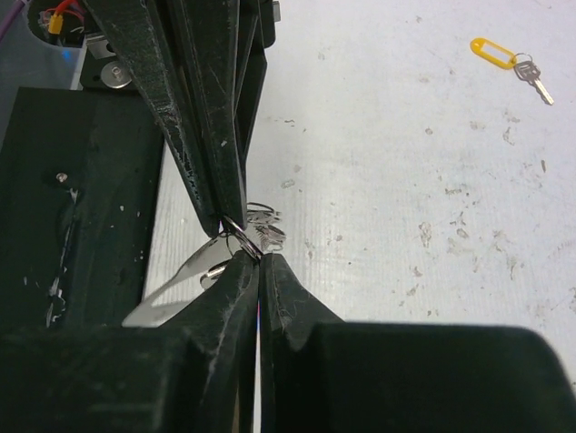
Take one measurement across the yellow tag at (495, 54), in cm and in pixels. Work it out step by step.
Real size ≈ 5.0 cm
Edges: (471, 41), (514, 64)
Size in pixels = √((514 − 471)² + (64 − 41)²) = 49 px
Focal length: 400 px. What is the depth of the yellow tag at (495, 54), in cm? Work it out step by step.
Distance from the camera = focal length × real size ÷ size in pixels = 400 × 5.0 ÷ 49 = 40.8 cm
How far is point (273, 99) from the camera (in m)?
0.37
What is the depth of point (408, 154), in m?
0.36
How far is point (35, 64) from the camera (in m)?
0.37
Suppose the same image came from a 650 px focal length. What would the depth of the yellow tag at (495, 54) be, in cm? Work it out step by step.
Distance from the camera = focal length × real size ÷ size in pixels = 650 × 5.0 ÷ 49 = 66.3 cm
